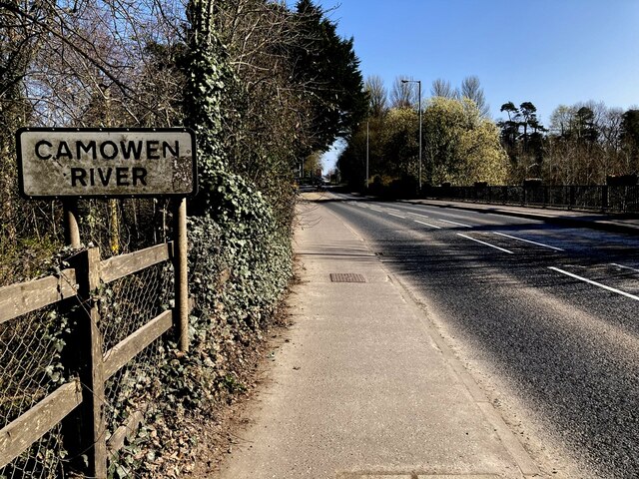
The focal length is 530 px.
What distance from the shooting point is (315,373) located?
512 centimetres

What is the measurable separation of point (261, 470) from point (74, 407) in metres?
1.31

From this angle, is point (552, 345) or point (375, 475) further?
point (552, 345)

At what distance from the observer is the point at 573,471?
3.41 m

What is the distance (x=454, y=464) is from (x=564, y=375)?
7.61 feet

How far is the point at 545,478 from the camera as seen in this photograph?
3301 millimetres

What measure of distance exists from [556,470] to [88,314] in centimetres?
299

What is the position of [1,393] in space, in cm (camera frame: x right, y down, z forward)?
(-156, 76, 262)

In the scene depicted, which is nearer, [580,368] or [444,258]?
[580,368]

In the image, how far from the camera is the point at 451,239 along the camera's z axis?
647 inches

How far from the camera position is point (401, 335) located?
6.47 metres

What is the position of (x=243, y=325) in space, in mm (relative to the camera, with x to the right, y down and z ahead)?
(-819, 926, 5711)

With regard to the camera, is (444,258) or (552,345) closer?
(552,345)

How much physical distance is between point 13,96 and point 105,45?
1539mm

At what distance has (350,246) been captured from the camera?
15.4 meters

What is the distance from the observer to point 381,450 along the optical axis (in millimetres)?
3584

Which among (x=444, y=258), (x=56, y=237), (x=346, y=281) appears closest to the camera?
(x=56, y=237)

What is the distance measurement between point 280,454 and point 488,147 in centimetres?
5343

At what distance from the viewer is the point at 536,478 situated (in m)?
3.29

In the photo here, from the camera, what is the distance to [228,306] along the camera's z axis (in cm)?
523

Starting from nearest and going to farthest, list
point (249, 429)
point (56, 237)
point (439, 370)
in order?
point (249, 429) < point (439, 370) < point (56, 237)

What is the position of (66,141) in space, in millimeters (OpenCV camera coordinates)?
(-1508, -586, 3172)

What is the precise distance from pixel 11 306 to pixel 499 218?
25.4 meters
